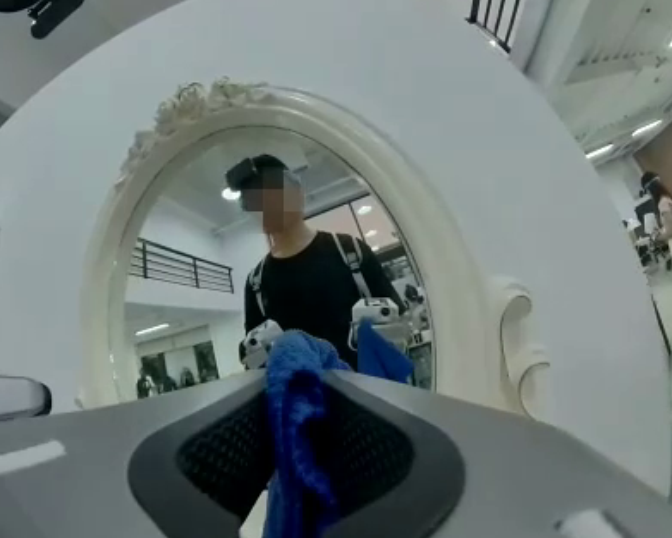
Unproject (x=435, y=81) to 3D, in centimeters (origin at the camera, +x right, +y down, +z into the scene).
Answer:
(14.6, -25.4, 30.2)

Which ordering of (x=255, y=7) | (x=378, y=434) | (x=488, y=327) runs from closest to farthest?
(x=378, y=434) < (x=488, y=327) < (x=255, y=7)

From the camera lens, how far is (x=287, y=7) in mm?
402

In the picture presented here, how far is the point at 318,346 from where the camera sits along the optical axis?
0.113m

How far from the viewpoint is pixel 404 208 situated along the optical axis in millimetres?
258

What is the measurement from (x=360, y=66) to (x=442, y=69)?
12.2cm

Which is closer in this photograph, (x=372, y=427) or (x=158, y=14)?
(x=372, y=427)

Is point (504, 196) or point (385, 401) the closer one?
point (385, 401)

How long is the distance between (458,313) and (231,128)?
1.248 feet

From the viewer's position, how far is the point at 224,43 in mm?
406

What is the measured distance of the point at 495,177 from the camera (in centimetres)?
26.4

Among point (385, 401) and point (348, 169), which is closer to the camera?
point (385, 401)

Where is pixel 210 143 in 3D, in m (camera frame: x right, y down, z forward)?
(-0.199, -0.201, 0.358)

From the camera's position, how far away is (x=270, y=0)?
1.391 ft

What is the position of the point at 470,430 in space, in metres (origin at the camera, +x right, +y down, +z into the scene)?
(0.036, 0.043, 0.062)

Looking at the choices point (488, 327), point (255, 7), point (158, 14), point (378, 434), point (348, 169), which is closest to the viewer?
point (378, 434)

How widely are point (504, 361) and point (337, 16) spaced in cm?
59.5

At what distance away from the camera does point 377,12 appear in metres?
0.354

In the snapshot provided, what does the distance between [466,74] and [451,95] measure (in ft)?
0.183

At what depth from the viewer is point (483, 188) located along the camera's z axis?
263mm

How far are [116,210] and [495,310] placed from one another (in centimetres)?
51.9

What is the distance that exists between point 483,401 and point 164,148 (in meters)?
0.517

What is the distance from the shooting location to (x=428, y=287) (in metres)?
0.250
